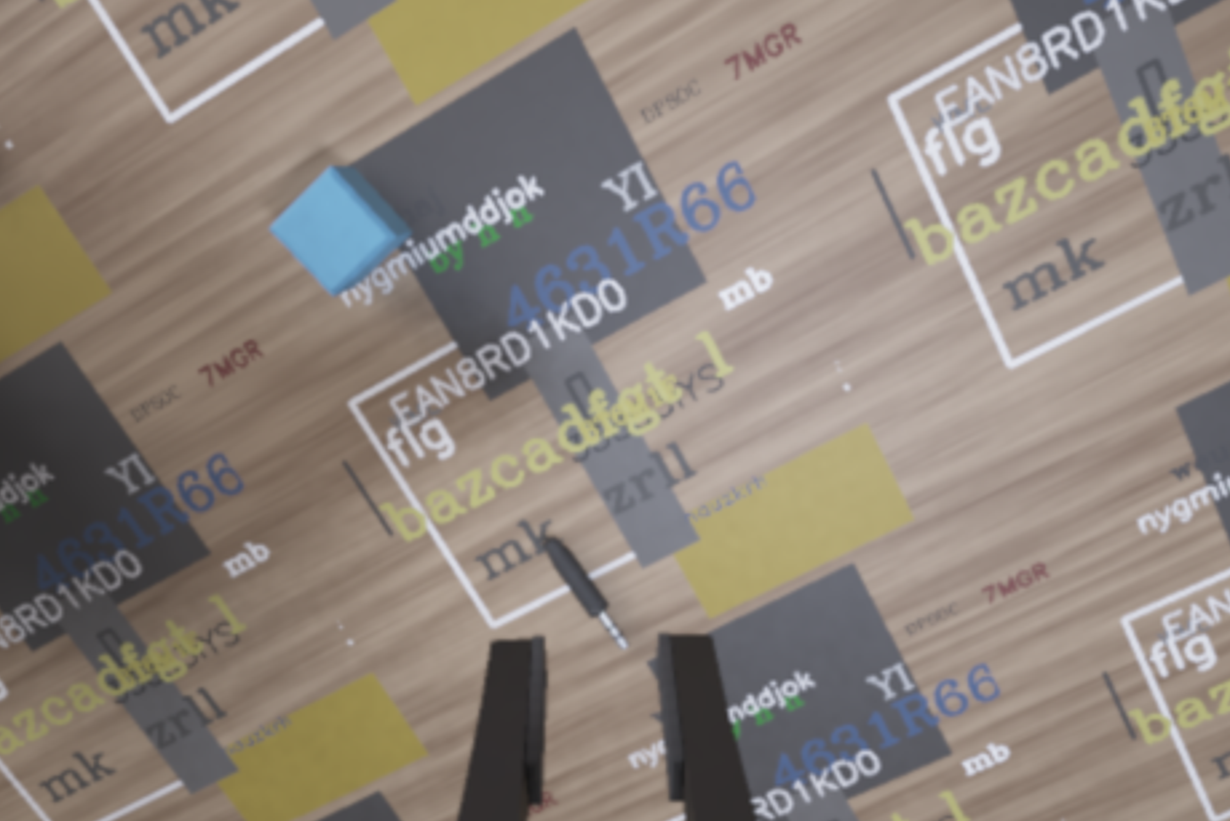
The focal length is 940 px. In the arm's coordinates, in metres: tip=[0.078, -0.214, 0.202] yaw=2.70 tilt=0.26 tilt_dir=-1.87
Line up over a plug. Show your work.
Plug: at (584, 587)
Where the gripper would land: (612, 441)
Gap right in the picture ≈ -0.008 m
Gap up in the picture ≈ -0.041 m
Picture right, in the arm's axes = (cos(yaw), sin(yaw)) = (cos(2.70), sin(2.70)) = (-0.904, 0.427)
Picture up, in the arm's axes = (-sin(yaw), cos(yaw)) = (-0.427, -0.904)
Move = gap right * picture right + gap up * picture up = -0.008 * (-0.904, 0.427) + (-0.041) * (-0.427, -0.904) = (0.025, 0.034) m
Target = tip + move = (0.078, -0.214) + (0.025, 0.034) = (0.103, -0.180) m
Distance to move = sqrt(0.025^2 + 0.034^2) = 0.042 m
Lined up before the move (within 0.02 m)? 0.042 >= 0.02, so no
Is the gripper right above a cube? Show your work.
Cube: at (340, 228)
Where the gripper would land: (612, 441)
Gap right in the picture ≈ -0.064 m
Gap up in the picture ≈ 0.060 m
Picture right, in the arm's axes = (cos(yaw), sin(yaw)) = (cos(2.70), sin(2.70)) = (-0.904, 0.427)
Picture up, in the arm's axes = (-sin(yaw), cos(yaw)) = (-0.427, -0.904)
Move = gap right * picture right + gap up * picture up = -0.064 * (-0.904, 0.427) + 0.060 * (-0.427, -0.904) = (0.032, -0.082) m
Target = tip + move = (0.078, -0.214) + (0.032, -0.082) = (0.110, -0.296) m
Distance to move = sqrt(0.032^2 + (-0.082)^2) = 0.088 m
Lined up (within 0.02 m)? 0.088 >= 0.02, so no
